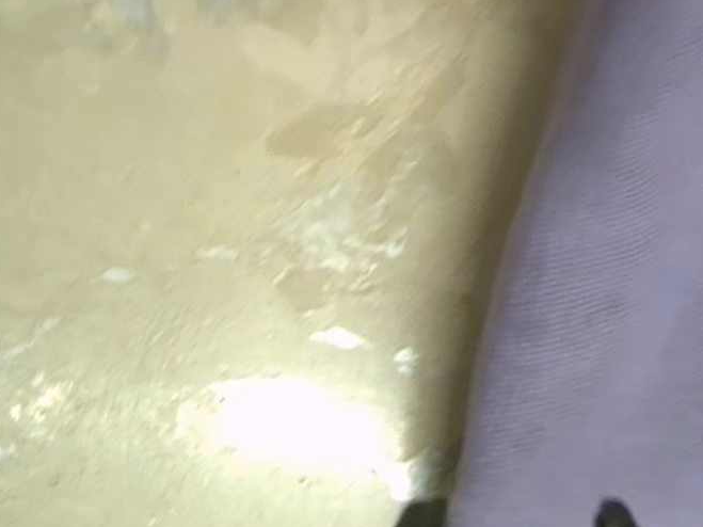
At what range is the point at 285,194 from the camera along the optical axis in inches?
7.23

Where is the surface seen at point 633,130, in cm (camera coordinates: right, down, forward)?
(6.2, -2.7, 14.9)

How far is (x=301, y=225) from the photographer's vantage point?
18.6 centimetres

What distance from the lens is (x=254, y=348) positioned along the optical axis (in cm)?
19.6

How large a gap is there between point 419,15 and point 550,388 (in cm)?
8.9

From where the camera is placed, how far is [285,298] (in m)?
0.19

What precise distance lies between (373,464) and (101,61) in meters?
0.12

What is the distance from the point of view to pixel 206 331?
7.64 inches

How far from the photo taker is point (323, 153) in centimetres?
18.1

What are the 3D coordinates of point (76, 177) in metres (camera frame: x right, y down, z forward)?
(-0.059, -0.020, 0.181)

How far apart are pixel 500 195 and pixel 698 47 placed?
0.06m

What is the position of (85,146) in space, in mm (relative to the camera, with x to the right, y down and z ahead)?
(-57, -26, 179)

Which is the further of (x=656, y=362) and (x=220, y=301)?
(x=220, y=301)

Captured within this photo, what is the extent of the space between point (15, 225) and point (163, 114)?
0.128 feet

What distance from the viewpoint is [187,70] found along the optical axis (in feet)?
0.57

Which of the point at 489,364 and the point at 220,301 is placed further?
the point at 220,301

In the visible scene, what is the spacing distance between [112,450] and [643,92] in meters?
0.15

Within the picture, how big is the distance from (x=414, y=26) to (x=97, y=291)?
0.09 metres

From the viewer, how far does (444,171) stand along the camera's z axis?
183 millimetres

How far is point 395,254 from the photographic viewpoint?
19.0 cm
